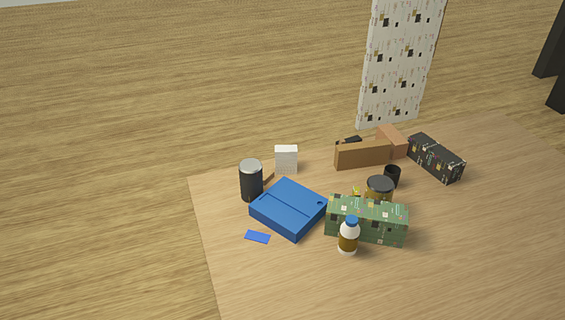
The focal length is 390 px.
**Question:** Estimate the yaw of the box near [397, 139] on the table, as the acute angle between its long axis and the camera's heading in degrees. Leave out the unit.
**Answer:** 16

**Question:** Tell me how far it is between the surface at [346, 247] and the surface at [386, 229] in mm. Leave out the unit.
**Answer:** 111

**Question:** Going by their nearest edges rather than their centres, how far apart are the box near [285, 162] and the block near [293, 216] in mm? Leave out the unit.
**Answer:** 50

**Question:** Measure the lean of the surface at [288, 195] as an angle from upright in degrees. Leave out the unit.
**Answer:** 90

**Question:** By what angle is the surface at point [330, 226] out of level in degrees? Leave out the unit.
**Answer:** 90

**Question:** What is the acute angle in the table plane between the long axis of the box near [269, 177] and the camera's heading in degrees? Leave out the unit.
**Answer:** 34

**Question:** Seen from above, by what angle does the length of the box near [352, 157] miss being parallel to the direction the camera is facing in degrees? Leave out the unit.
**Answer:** 78

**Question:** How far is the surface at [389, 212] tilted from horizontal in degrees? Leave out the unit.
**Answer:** 0

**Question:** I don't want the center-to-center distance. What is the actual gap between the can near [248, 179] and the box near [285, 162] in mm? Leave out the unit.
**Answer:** 84

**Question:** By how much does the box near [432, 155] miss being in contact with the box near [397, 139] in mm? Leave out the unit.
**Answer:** 7

